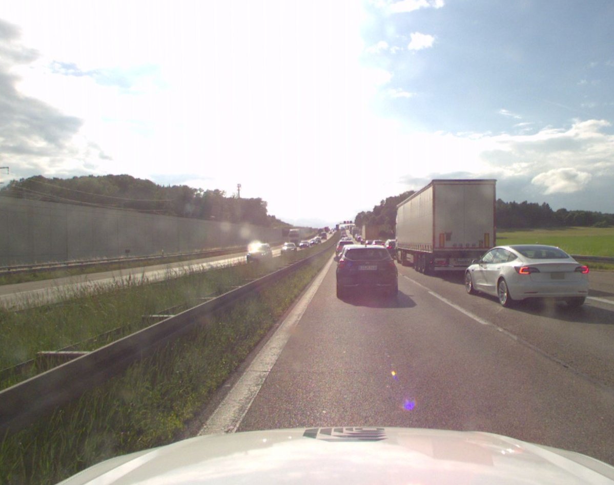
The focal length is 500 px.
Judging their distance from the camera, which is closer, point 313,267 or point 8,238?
point 313,267

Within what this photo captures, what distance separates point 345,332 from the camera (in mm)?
8396

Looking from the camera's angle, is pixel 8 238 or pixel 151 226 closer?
pixel 8 238

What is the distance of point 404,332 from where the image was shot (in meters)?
8.28

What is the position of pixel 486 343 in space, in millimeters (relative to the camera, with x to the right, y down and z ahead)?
(2710, 1484, 7257)

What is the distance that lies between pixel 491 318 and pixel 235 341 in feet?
17.0

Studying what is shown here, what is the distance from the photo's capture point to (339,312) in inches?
428

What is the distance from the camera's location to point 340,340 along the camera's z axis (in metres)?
7.63

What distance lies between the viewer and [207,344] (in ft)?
19.5

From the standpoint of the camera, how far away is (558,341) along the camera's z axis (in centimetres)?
728

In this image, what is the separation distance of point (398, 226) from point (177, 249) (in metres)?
38.5

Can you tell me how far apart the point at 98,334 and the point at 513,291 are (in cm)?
897

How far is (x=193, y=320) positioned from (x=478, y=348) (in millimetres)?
3986

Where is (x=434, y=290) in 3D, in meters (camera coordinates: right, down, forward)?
(4.06, 1.47, 15.40)

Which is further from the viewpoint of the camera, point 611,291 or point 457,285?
point 457,285

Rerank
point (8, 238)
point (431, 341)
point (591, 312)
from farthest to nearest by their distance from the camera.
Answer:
point (8, 238) → point (591, 312) → point (431, 341)

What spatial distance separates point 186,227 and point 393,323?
240ft

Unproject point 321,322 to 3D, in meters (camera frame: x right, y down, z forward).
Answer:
(0.32, 1.51, 9.55)

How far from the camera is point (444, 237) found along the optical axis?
1986cm

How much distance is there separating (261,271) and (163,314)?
26.7 ft

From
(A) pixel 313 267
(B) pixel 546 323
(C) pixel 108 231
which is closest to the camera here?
(B) pixel 546 323

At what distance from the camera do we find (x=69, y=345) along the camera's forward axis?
4130 mm

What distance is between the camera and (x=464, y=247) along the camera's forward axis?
19.8 m
